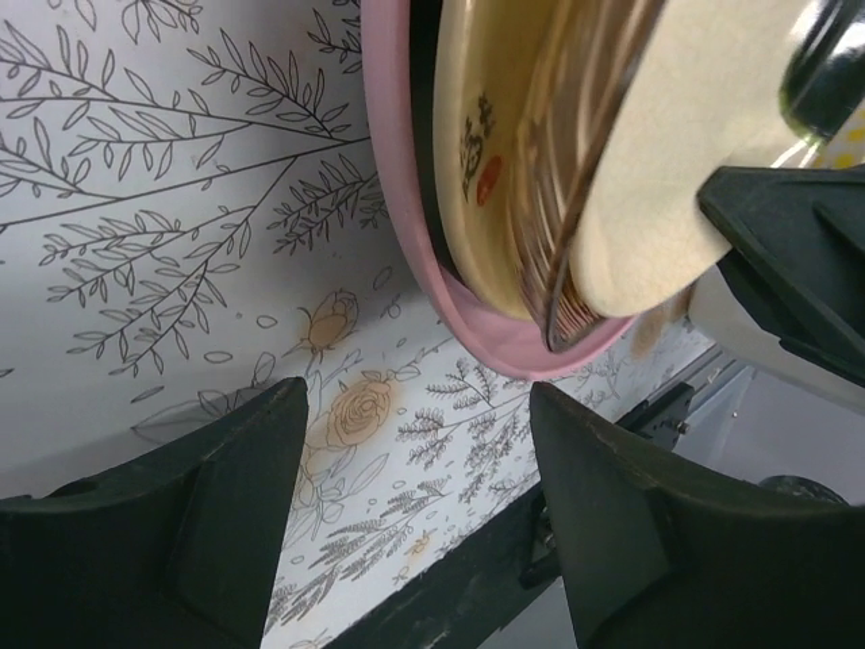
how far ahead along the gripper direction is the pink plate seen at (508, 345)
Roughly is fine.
7 millimetres

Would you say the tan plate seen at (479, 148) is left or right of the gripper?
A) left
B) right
B

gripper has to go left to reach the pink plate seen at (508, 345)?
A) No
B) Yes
A

